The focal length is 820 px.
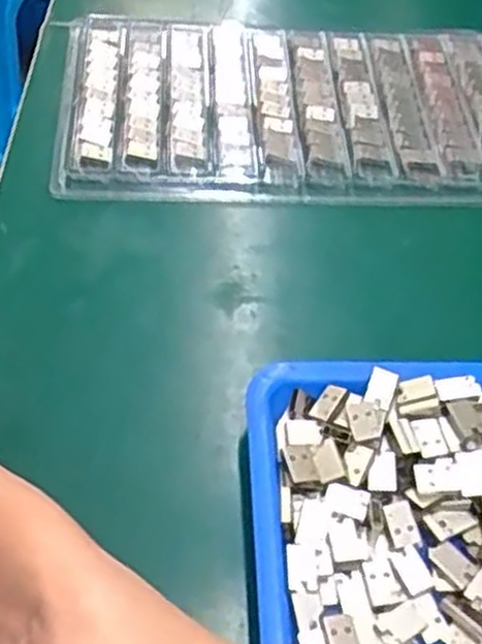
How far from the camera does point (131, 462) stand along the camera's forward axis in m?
0.39

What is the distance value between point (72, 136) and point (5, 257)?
0.299 ft

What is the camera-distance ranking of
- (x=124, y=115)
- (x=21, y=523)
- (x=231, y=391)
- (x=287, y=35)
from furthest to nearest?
(x=287, y=35), (x=124, y=115), (x=231, y=391), (x=21, y=523)

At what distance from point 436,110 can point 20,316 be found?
0.979ft

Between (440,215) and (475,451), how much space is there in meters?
0.17

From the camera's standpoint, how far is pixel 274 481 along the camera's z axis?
355mm

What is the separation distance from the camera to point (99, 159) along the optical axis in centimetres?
48.7

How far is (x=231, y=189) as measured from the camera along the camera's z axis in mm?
488

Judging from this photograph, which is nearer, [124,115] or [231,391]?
[231,391]

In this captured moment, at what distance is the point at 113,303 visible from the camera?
1.416 ft

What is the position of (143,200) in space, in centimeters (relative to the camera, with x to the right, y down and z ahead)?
(-5.7, -7.2, 48.0)

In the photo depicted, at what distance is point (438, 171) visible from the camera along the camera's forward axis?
0.50 m

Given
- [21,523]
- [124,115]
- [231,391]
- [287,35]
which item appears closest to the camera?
[21,523]

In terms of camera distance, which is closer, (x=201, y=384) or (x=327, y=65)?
(x=201, y=384)

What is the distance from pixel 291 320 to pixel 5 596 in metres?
0.22

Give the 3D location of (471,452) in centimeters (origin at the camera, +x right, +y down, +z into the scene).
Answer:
(9.9, 5.6, 36.3)

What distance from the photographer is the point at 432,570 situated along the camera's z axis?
34.8cm

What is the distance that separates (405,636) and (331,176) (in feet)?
0.88

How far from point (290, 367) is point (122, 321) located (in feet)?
0.31

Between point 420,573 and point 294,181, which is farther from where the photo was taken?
point 294,181

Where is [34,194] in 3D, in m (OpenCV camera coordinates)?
(-0.120, -0.074, 0.469)

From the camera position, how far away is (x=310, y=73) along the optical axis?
550mm

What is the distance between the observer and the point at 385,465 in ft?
1.19
